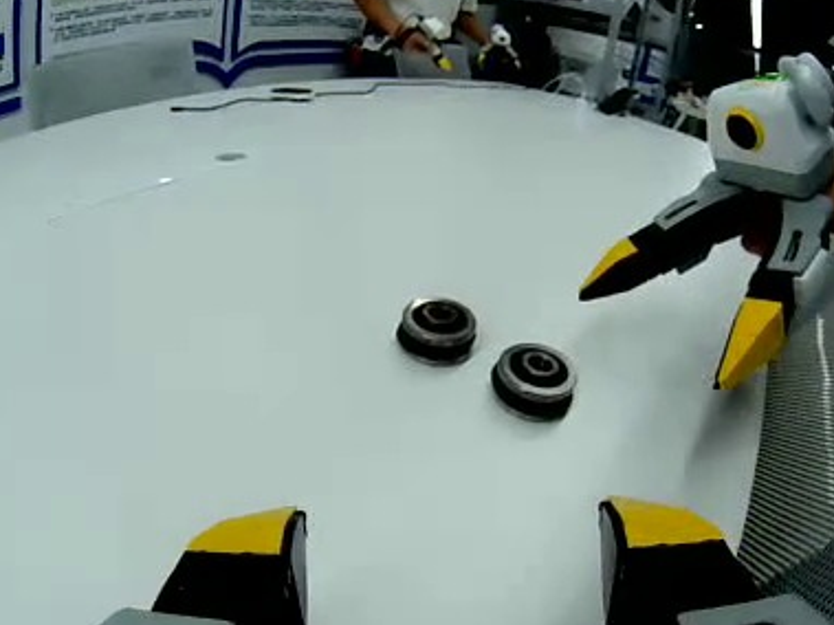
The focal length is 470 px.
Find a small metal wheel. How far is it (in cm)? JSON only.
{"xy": [533, 377], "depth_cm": 22.3}
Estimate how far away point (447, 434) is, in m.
0.21
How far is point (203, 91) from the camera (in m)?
1.92
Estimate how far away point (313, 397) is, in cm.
21.6
